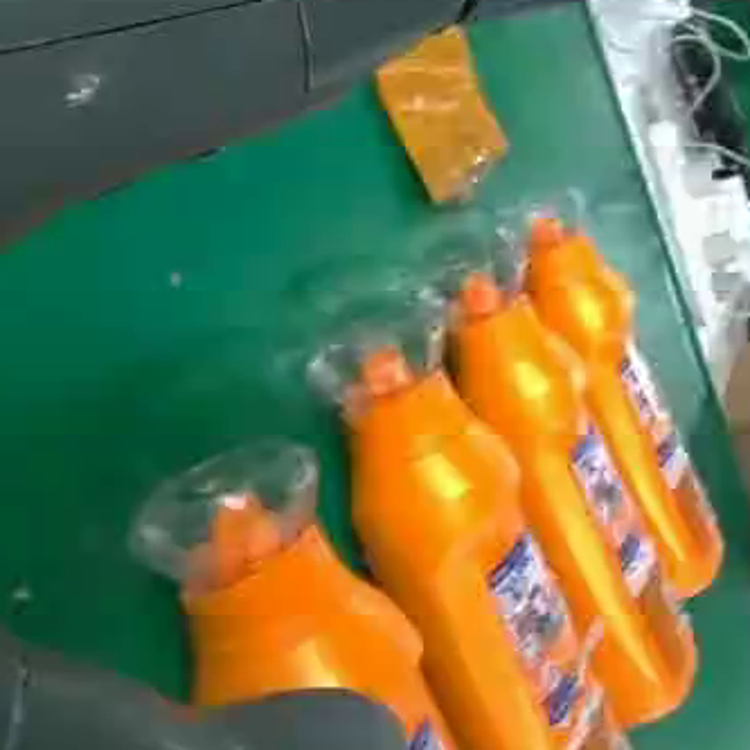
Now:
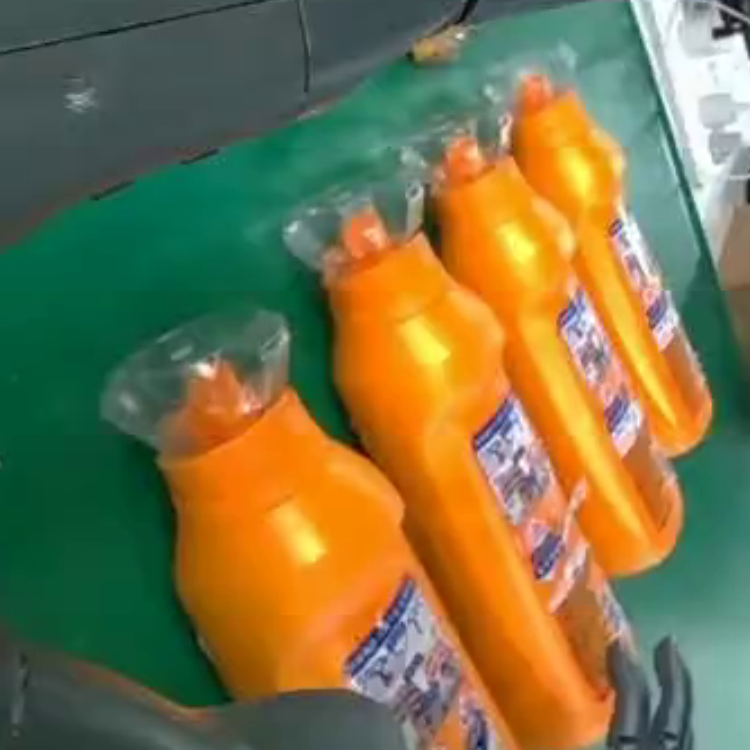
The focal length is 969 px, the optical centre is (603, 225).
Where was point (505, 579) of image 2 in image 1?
[520, 724]
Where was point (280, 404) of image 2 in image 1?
[303, 538]
